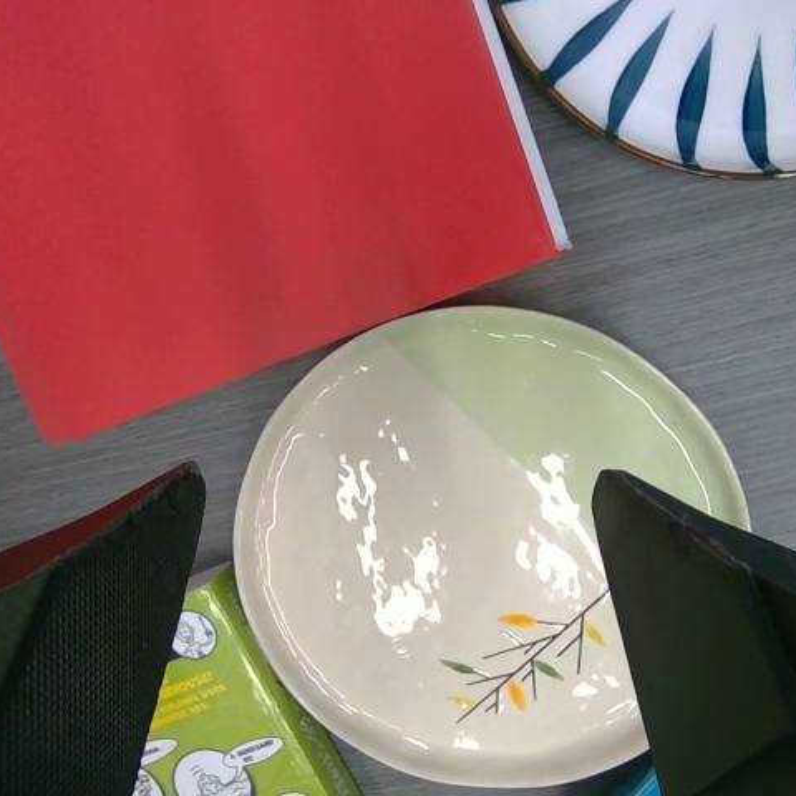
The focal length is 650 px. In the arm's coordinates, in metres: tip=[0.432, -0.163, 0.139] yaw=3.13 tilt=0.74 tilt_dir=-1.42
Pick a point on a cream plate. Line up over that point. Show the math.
Cream plate: pixel (451, 431)
Going straight down, the gripper lands at: (448, 405)
Offset right in the picture ≈ 0.001 m
Offset up in the picture ≈ -0.011 m
Picture right, in the arm's axes = (cos(yaw), sin(yaw)) = (cos(3.13), sin(3.13)) = (-1.000, 0.012)
Picture up, in the arm's axes = (-sin(yaw), cos(yaw)) = (-0.012, -1.000)
Move = offset right × picture right + offset up × picture up = 0.001 × (-1.000, 0.012) + (-0.011) × (-0.012, -1.000) = (-0.001, 0.011) m
New position = tip + move = (0.432, -0.163) + (-0.001, 0.011) = (0.431, -0.152) m
Length of the move = √((-0.001)² + 0.011²) = 0.011 m
Lined up before moving (within 0.02 m)? 0.011 < 0.02, so yes
